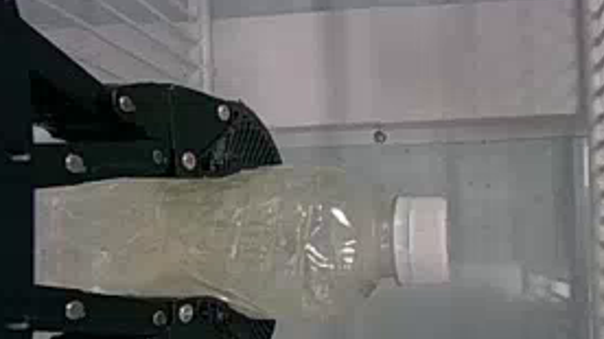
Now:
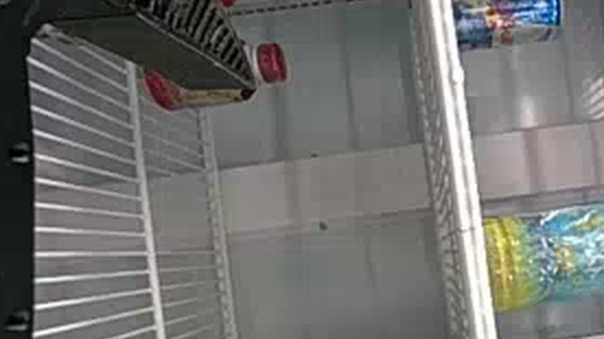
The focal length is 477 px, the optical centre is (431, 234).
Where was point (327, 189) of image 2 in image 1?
[394, 66]
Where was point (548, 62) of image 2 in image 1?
out of view
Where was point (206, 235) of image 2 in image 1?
hidden
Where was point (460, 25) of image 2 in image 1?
out of view
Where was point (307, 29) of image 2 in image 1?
out of view
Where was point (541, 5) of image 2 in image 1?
out of view
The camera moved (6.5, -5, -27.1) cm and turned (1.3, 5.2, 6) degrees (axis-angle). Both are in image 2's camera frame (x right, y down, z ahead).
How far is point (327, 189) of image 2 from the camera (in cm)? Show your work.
Same point in image 1: (394, 66)
Lens distortion: small
Corrected for the turn = (394, 66) rotated by (-1.3, -5.2, -6) degrees = (334, 83)
Disparity in y = 83 - 189 = -106 px
Pixels from centre = 83 - 234 = -151 px
Depth = (focal length * move down - pixels from centre * move ahead) / disparity = (477 * (-5) - (-151) * (-27.1)) / (-106) = (-2385 - 4092.1) / (-106) = -6477.1 / (-106) = 61.1 cm
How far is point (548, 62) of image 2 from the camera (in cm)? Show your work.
Same point in image 1: out of view, so can't triangulate
Depth ~ 64.3 cm
